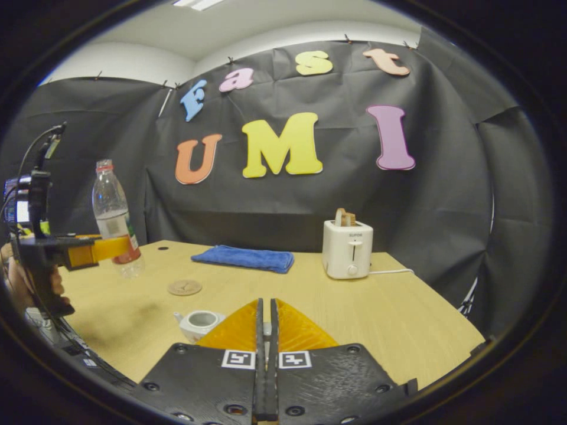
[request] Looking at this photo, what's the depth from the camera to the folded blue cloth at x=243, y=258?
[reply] The depth is 0.622m.
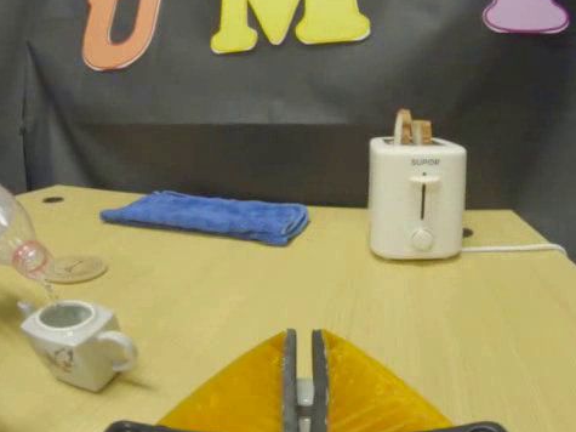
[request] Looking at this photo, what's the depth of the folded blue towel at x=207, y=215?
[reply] The depth is 0.642m.
